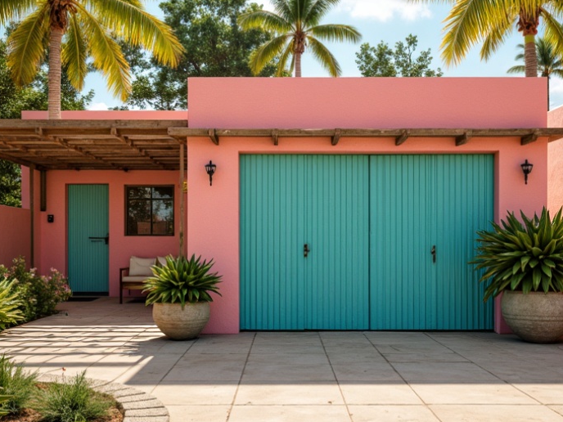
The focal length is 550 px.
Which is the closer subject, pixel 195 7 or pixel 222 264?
pixel 222 264

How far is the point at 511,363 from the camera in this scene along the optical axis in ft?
21.1

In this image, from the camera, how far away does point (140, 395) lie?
4.91 metres

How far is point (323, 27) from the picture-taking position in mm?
19665

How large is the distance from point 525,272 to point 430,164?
2.22m

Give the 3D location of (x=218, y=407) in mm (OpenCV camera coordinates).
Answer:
(-541, 1697, 4723)

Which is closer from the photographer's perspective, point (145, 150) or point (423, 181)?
point (423, 181)

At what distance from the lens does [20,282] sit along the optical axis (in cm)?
1003

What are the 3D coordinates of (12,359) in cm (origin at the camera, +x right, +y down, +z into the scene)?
(-318, 176, 646)

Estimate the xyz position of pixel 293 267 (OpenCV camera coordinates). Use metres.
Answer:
(0.19, 0.89, 8.69)

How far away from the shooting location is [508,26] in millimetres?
12837

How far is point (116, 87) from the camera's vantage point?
13.7 m

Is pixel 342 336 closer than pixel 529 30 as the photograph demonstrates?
Yes

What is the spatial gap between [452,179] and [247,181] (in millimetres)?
3281

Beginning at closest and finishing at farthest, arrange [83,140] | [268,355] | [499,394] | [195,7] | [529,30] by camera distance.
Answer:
[499,394], [268,355], [83,140], [529,30], [195,7]

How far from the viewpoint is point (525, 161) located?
854cm

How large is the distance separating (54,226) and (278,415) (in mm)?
10876

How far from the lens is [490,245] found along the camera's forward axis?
817cm

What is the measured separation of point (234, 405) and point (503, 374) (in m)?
3.01

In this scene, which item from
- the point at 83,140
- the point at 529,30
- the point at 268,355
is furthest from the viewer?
the point at 529,30

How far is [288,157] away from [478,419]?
524cm

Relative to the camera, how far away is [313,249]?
28.5 ft

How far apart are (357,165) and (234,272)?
2578 millimetres
